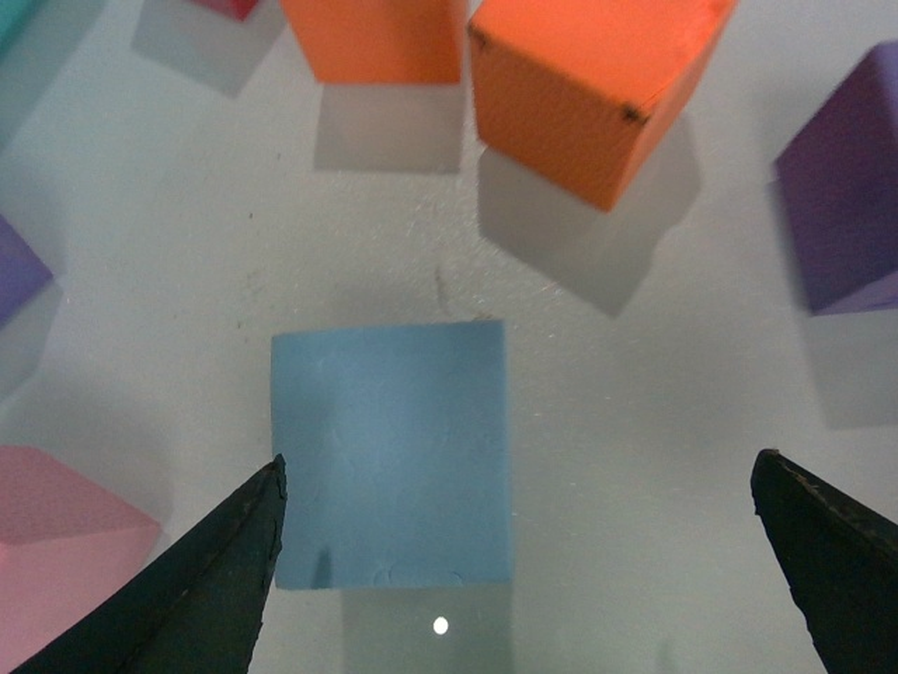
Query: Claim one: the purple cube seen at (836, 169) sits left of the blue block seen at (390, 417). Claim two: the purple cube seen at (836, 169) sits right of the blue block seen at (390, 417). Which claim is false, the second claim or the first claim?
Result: The first claim.
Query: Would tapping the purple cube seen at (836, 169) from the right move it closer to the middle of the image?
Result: Yes.
